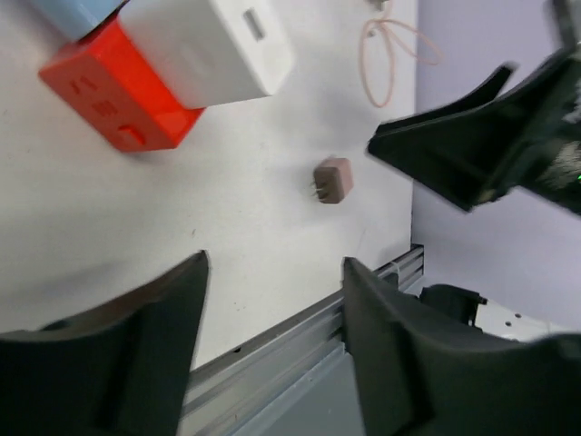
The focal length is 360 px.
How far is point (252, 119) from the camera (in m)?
0.317
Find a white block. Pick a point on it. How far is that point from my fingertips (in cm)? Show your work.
Where the fingertips would meet: pixel (274, 262), depth ≈ 14.9 cm
White block: pixel (219, 52), depth ≈ 14.4 cm
Forward = object depth - fingertip depth = 14.4 - 14.9 = -0.5 cm
Right of the fingertips ≈ -2.3 cm
Down from the fingertips ≈ -8.6 cm
Distance = √(forward² + right² + down²) = √((-0.5)² + (-2.3)² + (-8.6)²) = 8.9 cm
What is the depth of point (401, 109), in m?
0.628
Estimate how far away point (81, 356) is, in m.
0.060
